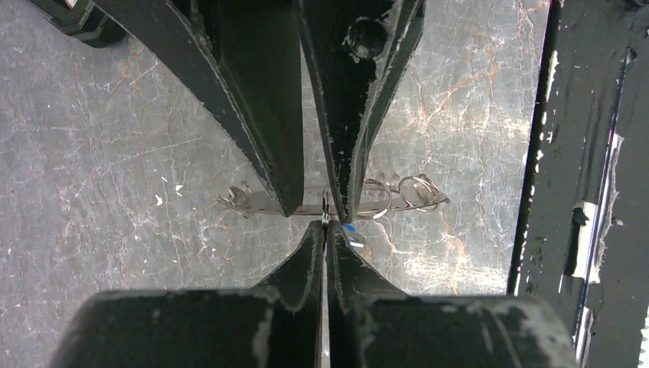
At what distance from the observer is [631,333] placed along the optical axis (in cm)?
29.7

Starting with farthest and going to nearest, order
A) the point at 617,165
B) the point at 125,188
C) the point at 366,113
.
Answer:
the point at 125,188, the point at 617,165, the point at 366,113

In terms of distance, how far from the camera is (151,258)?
33.8 cm

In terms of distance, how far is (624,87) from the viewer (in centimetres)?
29.1

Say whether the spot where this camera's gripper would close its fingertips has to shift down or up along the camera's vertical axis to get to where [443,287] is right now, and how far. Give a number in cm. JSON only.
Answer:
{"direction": "down", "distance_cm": 7.8}

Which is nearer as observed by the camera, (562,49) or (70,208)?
(562,49)

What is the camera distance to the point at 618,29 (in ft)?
0.954

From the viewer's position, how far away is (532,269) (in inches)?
12.06

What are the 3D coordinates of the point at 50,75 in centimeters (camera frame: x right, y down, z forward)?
(-29.1, -11.4, 34.1)

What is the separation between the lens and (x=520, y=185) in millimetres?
305

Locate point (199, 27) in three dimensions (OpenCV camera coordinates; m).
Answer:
(-0.027, -0.033, 0.068)

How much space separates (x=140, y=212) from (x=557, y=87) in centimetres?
42.0

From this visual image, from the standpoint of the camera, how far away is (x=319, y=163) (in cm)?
32.1

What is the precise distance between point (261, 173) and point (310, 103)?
0.223 meters

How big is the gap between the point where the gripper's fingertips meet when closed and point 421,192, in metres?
0.186

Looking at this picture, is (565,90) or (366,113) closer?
(366,113)

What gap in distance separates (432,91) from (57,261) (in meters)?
0.423

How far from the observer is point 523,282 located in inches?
12.10

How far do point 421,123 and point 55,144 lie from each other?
0.375m

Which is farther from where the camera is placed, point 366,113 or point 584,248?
point 584,248

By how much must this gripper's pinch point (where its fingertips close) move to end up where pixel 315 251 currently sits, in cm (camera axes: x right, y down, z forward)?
(-0.2, 0.2, -4.5)

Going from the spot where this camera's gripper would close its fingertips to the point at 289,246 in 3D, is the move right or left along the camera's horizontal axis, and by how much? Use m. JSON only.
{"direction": "left", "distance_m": 0.037}

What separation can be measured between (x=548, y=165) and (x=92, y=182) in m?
0.449

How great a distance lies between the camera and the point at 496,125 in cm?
30.5

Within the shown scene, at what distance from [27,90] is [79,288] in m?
0.215

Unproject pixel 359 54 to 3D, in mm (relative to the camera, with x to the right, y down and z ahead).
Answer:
(6, -27, 67)

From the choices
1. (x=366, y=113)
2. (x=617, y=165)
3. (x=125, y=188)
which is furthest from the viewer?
(x=125, y=188)
